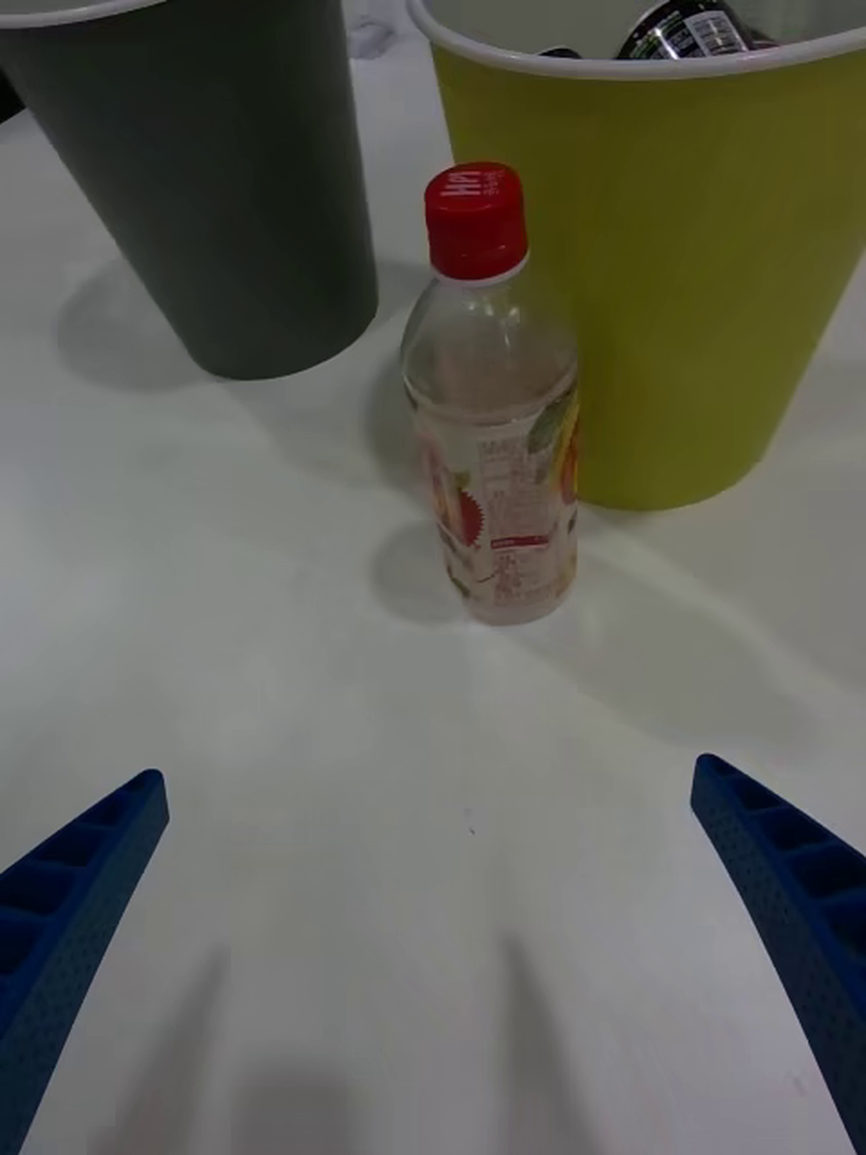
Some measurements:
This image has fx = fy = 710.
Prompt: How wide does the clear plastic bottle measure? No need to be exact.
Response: About 6 centimeters

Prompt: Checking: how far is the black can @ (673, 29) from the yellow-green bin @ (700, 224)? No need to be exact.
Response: About 10 centimeters

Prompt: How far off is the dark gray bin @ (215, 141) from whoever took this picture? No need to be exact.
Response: About 37 centimeters

